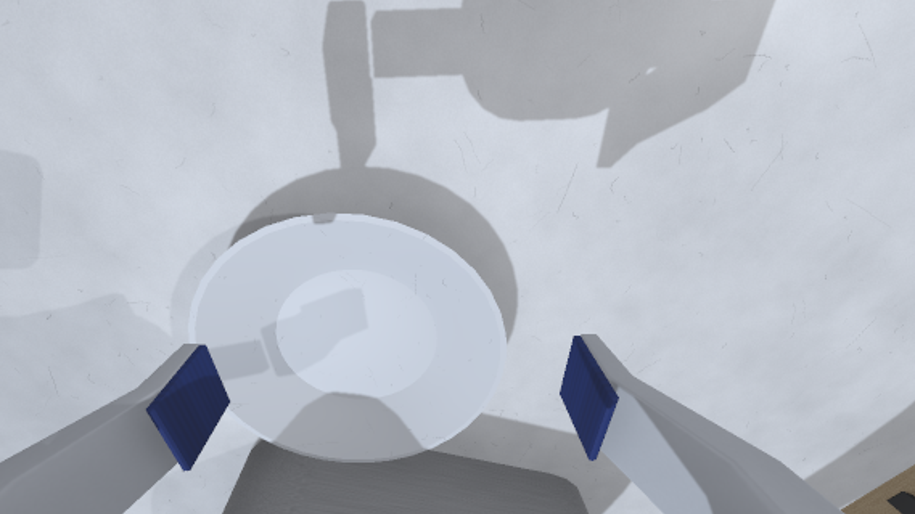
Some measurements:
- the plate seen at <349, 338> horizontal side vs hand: left
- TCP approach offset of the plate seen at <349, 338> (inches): 3.0
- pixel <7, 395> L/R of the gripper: left
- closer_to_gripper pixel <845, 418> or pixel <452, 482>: pixel <452, 482>
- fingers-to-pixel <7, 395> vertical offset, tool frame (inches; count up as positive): -3.5
